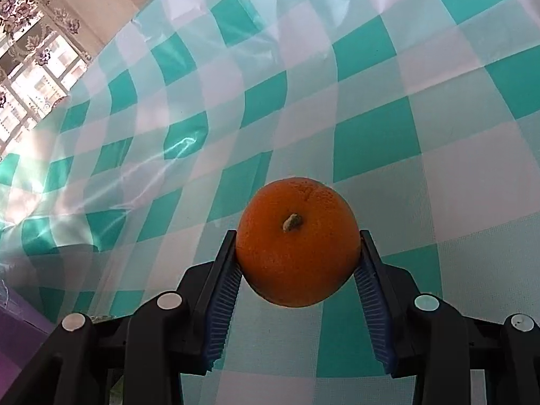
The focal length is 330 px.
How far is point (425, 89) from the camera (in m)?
0.20
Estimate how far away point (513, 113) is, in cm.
15.0
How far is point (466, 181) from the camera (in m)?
0.14
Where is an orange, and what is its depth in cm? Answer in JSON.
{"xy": [296, 232], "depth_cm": 10.0}
